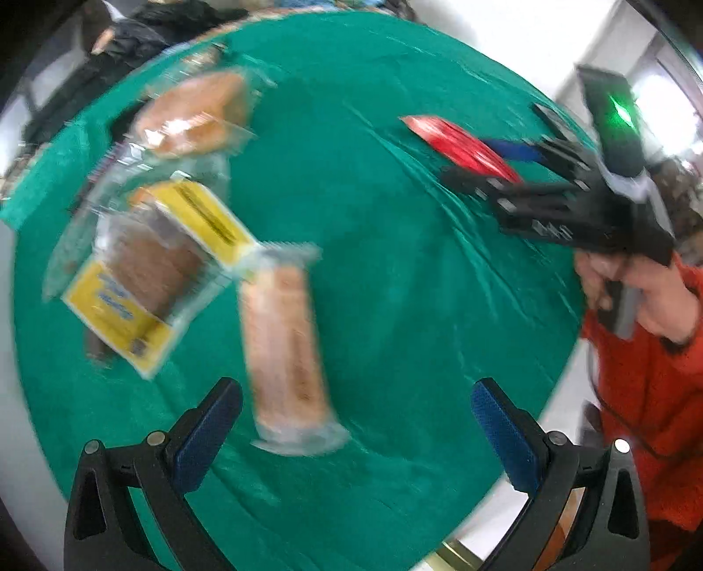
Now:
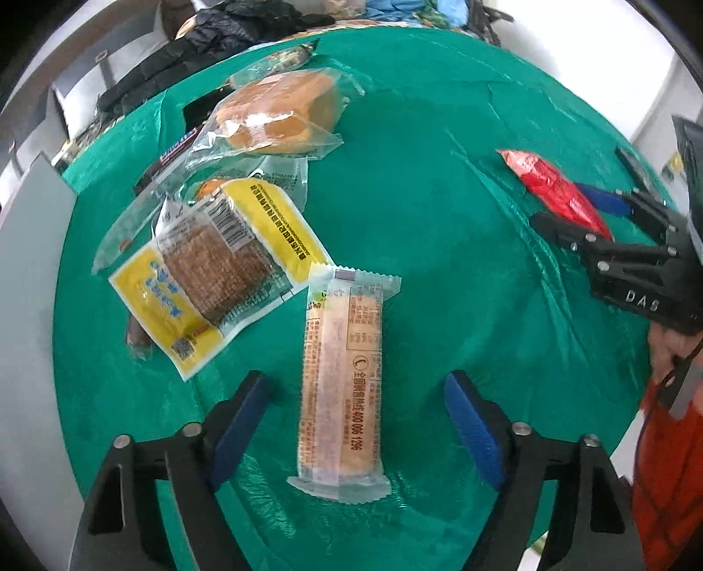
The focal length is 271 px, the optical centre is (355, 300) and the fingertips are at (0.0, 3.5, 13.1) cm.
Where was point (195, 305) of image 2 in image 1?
[143, 305]
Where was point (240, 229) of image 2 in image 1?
[172, 229]
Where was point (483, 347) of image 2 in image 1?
[407, 294]
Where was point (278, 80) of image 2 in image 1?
[192, 84]
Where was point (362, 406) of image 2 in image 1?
[304, 363]
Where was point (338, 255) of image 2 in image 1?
[262, 235]
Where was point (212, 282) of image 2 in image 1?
[155, 281]
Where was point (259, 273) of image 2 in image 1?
[195, 264]
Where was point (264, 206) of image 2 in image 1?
[190, 204]
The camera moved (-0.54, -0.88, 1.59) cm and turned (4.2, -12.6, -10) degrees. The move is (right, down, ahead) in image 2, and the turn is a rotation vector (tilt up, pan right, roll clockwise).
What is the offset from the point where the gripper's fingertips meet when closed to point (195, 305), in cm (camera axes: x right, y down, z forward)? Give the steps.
Match in image 1: (143, 305)
Lens distortion: too large to triangulate
Estimated depth ≈ 11.8 cm
Right of the camera ≈ -7.9 cm
Down from the camera ≈ 0.3 cm
Offset = (right, down, depth) - fingertips = (-7.9, 0.3, 11.8) - (0.0, 3.5, 13.1) = (-7.9, -3.2, -1.3) cm
Between the fingers? no
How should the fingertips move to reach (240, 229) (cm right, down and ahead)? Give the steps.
Match in image 1: (172, 229)
Lens distortion: too large to triangulate
Estimated depth ≈ 12.2 cm
Right of the camera ≈ -5.6 cm
Down from the camera ≈ -3.5 cm
Offset = (right, down, depth) - fingertips = (-5.6, -3.5, 12.2) - (0.0, 3.5, 13.1) = (-5.6, -7.0, -0.9) cm
Between the fingers? no
